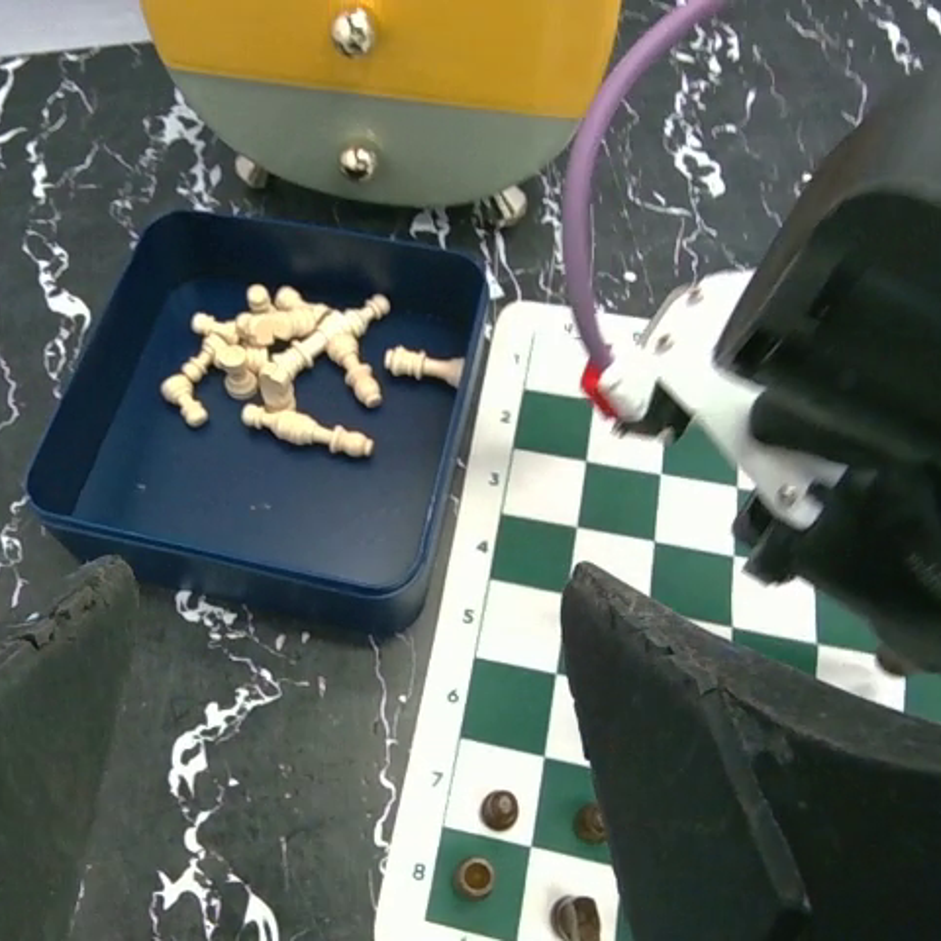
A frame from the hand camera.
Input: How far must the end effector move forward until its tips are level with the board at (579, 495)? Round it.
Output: 18 cm
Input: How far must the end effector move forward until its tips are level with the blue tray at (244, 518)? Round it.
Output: 17 cm
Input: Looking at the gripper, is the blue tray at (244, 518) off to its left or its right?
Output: left
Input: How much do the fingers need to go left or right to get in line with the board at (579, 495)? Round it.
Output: 11 cm to the right
